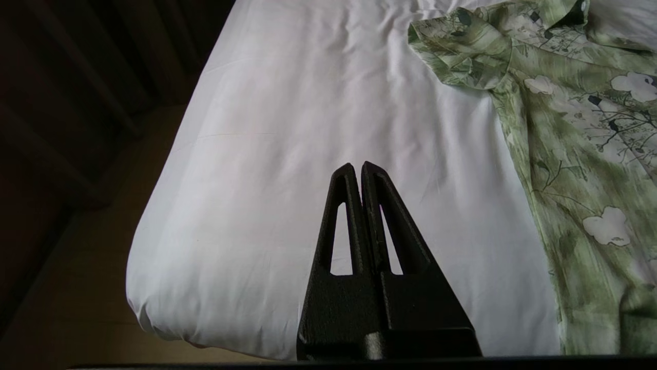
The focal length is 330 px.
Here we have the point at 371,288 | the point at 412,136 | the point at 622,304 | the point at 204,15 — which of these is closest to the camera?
the point at 371,288

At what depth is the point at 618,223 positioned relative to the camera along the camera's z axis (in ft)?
1.076

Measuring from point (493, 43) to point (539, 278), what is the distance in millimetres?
361

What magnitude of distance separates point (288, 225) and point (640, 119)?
45.1 centimetres

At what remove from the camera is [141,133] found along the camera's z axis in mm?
1320

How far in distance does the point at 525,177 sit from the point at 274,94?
1.051ft

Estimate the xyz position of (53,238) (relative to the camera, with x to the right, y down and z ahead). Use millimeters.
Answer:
(-866, 151, 1037)

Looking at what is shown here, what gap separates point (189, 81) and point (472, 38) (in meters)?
1.314

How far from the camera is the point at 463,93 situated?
450 millimetres

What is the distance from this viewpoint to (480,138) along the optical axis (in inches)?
15.77

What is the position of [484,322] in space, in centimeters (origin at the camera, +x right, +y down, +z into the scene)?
(14.2, 12.0, 29.6)

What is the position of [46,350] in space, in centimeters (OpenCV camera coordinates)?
(-75.3, 43.1, 88.3)

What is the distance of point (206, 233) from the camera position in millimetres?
315

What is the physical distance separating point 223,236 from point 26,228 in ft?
3.316

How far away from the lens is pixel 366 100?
441 mm

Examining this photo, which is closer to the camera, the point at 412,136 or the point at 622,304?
the point at 622,304

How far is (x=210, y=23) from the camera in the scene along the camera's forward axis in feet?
5.450

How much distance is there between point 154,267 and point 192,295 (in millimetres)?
46

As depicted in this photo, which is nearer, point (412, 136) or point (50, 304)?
point (412, 136)

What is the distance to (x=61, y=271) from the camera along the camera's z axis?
1.022 meters

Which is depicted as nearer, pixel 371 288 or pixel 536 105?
pixel 371 288

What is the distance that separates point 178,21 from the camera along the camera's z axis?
4.695ft

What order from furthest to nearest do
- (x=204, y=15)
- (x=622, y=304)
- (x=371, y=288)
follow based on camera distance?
(x=204, y=15) > (x=622, y=304) > (x=371, y=288)
